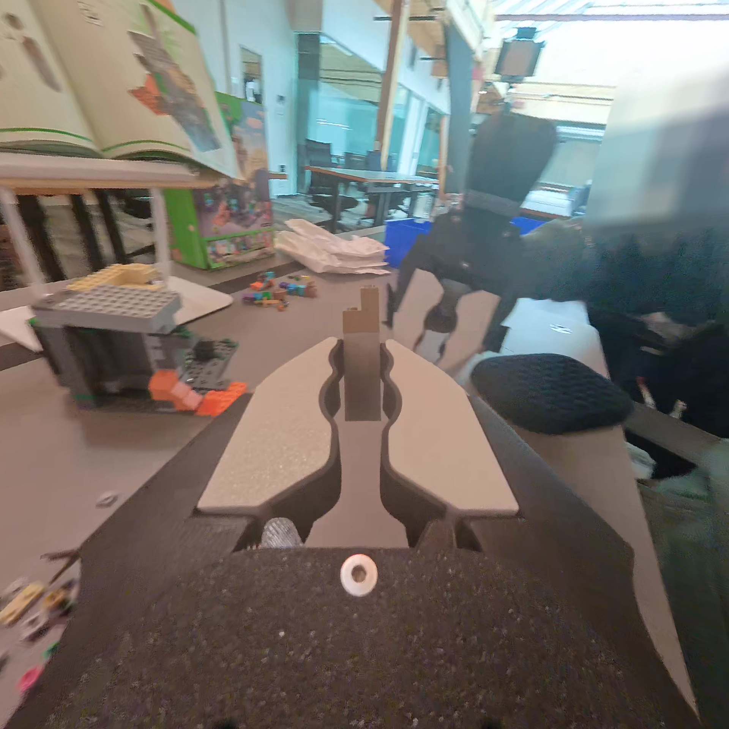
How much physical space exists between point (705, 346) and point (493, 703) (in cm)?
101.3

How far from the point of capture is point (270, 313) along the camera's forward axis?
0.464 metres

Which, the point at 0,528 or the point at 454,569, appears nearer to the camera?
the point at 454,569

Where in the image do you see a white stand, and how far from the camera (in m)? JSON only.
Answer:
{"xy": [98, 169], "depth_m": 0.304}

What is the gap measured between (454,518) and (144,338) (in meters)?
0.276

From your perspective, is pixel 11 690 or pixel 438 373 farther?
pixel 11 690

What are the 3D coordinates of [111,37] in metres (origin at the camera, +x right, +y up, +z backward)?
(-0.251, 0.324, -0.303)

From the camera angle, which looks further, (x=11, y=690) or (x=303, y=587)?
(x=11, y=690)

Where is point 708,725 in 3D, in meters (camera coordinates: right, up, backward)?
(0.173, -0.181, -0.154)

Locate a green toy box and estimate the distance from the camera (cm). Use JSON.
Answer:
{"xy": [229, 221], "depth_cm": 56.9}

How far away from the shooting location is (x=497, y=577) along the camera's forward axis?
4.9 cm

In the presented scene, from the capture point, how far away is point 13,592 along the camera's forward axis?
0.160 metres

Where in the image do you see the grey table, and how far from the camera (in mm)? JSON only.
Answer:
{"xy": [98, 445], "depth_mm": 238}

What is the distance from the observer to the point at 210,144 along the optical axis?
1.313ft

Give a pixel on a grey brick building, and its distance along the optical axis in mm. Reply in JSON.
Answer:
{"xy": [114, 339], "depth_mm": 257}

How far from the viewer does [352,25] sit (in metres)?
4.998

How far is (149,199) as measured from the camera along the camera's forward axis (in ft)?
6.648

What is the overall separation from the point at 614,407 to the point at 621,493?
0.113m

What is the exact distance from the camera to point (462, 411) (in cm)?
8.9

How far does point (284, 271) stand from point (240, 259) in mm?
89

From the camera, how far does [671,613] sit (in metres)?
0.196

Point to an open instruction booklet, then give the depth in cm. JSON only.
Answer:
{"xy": [98, 79], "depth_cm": 29.9}
